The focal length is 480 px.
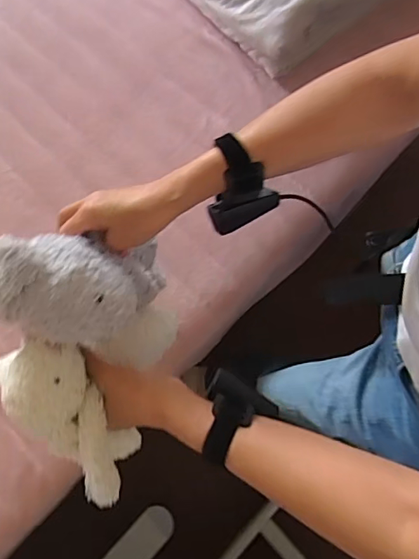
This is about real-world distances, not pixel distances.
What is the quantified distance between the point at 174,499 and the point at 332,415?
28.48 inches

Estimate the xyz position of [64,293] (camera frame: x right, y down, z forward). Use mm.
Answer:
(-130, 12, 413)

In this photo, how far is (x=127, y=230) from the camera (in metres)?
0.457

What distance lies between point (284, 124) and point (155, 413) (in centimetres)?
29.2

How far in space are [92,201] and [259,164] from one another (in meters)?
0.164

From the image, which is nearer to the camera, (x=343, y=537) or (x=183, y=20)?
(x=343, y=537)

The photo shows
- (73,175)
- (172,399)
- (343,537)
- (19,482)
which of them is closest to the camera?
(343,537)

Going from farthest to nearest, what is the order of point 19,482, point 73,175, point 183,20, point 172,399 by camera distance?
point 183,20 → point 73,175 → point 19,482 → point 172,399

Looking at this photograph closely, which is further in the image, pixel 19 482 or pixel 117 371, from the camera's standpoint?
pixel 19 482

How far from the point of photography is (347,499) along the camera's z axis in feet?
1.347

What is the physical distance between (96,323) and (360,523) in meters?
0.252

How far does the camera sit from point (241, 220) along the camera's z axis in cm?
49.6

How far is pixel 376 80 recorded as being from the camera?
1.320 feet

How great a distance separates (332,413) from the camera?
2.449 ft

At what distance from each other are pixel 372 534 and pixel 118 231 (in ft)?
1.014

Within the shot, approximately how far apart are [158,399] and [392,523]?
0.656 ft

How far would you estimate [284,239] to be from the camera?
3.079 feet

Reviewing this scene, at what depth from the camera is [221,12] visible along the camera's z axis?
96.2 cm

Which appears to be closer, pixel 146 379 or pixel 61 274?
pixel 61 274

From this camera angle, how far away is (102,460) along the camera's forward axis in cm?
46.1

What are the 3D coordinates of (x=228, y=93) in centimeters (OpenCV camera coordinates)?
(3.7, -39.6, 98.4)

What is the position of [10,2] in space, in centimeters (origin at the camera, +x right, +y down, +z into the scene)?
(-47.7, -66.8, 101.2)

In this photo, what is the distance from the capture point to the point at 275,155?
43.9 centimetres
